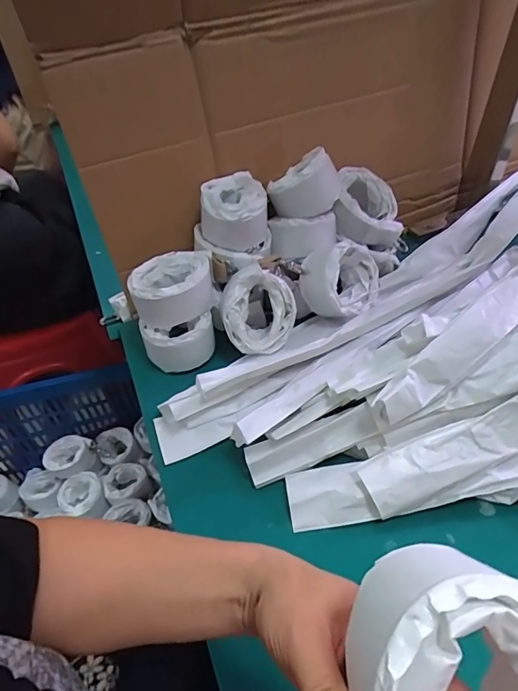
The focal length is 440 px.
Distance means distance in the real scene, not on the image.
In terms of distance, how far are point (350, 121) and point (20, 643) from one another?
690mm

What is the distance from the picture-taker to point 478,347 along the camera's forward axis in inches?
16.62

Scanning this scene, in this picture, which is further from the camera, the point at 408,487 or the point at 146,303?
the point at 146,303

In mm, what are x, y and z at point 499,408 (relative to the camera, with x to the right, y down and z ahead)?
(225, 59, 413)

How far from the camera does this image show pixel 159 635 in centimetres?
29.4

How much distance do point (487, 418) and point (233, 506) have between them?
0.836ft

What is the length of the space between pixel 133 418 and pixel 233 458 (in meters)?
0.74

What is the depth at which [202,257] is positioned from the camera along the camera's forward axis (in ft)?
1.78

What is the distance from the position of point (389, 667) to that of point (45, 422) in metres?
1.06

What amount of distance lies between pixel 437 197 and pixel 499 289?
338 mm

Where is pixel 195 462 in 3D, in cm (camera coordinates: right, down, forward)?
(-6.6, 12.1, 46.0)

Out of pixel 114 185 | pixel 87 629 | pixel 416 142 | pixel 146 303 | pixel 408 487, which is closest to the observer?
pixel 87 629

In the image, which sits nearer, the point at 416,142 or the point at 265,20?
the point at 265,20

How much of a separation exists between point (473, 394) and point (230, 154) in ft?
1.38

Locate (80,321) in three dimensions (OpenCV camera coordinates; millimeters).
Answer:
(-403, -55, 1001)

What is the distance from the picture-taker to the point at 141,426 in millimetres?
1083

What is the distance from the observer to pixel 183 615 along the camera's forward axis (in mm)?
281

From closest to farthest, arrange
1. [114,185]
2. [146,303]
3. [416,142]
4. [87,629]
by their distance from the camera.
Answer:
[87,629] → [146,303] → [114,185] → [416,142]

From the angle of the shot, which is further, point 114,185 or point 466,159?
point 466,159

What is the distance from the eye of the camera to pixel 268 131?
1.947 ft

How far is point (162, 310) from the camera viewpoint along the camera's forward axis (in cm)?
50.4

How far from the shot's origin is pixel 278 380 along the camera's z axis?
500 millimetres

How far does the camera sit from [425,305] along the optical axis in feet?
1.80
